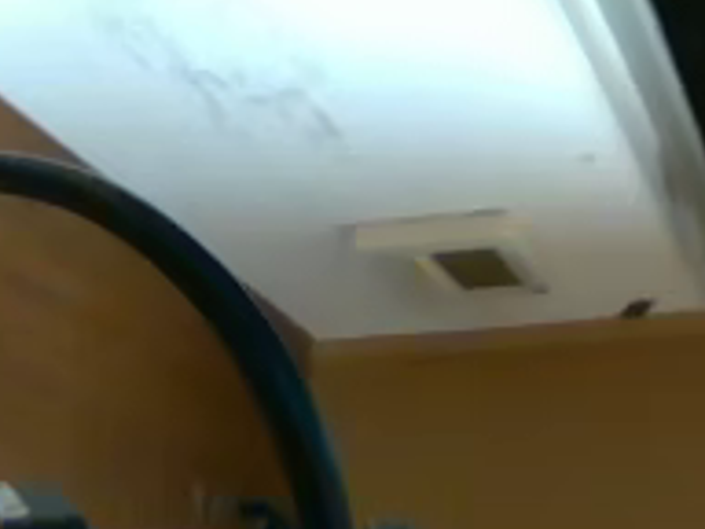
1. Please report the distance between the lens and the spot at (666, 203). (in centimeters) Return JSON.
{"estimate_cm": 82.6}
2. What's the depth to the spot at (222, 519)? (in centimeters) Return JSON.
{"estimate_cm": 96.0}
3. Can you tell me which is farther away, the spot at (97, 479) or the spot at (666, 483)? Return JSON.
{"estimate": "spot at (666, 483)"}
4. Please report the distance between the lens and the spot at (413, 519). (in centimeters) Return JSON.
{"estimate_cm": 103.0}
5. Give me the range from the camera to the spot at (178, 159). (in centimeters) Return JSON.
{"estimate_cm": 81.6}
